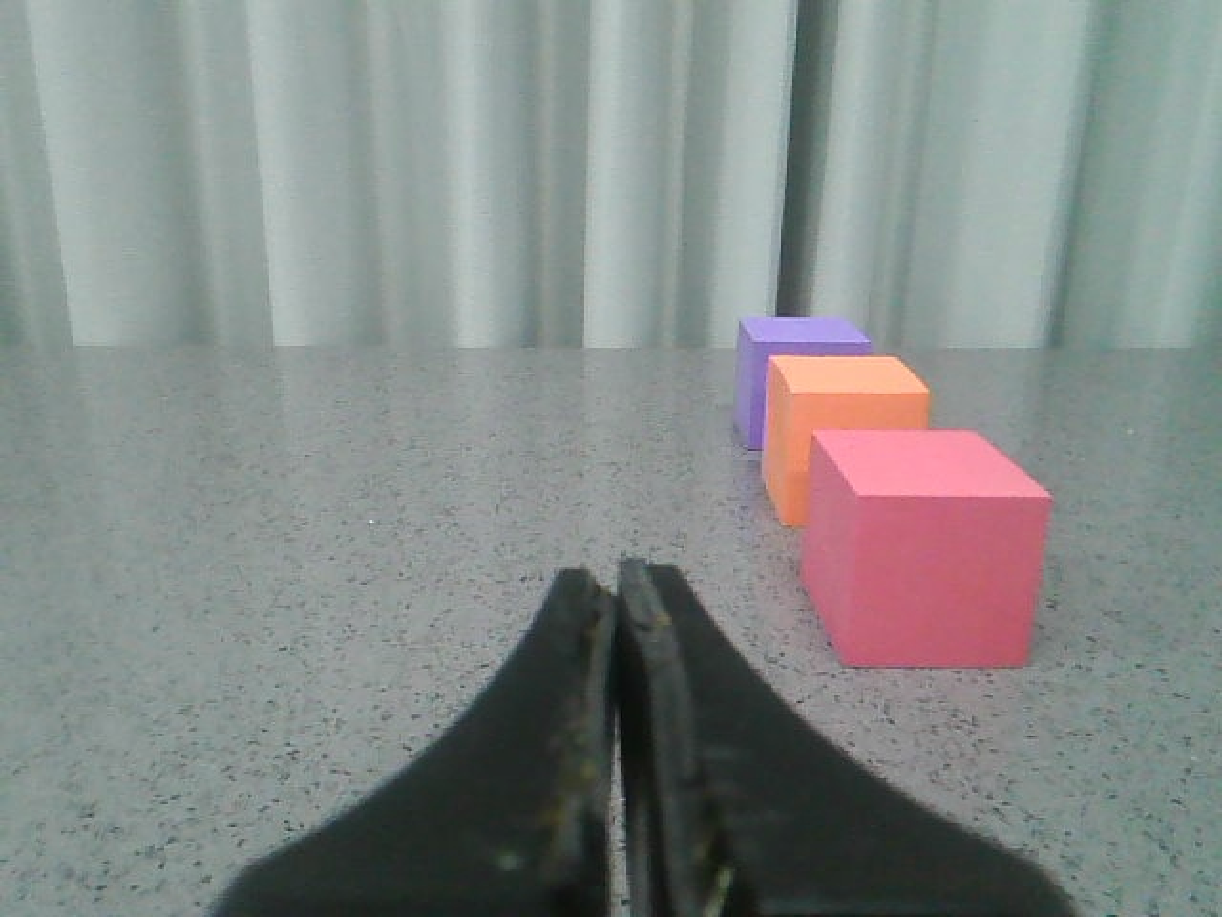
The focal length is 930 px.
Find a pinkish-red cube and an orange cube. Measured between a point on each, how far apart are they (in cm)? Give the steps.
Pinkish-red cube: pixel (927, 526), depth ≈ 29.0 cm
Orange cube: pixel (816, 392), depth ≈ 39.0 cm
Offset across the image ≈ 4.5 cm
Depth offset = 39.0 - 29.0 = 10.0 cm
Straight-line distance = sqrt(offset across the image^2 + depth offset^2) = sqrt(4.5^2 + 10.0^2) = 11.0 cm
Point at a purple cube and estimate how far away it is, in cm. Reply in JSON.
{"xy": [766, 335], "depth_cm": 49.6}
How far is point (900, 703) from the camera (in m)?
0.286
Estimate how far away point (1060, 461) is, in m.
0.488
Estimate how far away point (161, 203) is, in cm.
69.9
